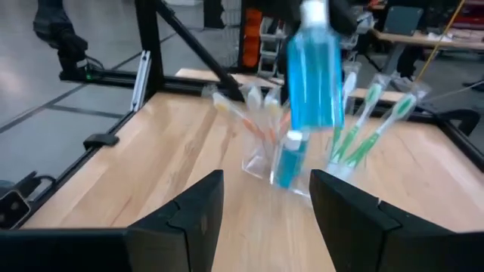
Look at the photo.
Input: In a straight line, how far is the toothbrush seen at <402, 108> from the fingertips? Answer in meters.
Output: 0.297
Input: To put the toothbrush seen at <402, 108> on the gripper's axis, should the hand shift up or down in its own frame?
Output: down
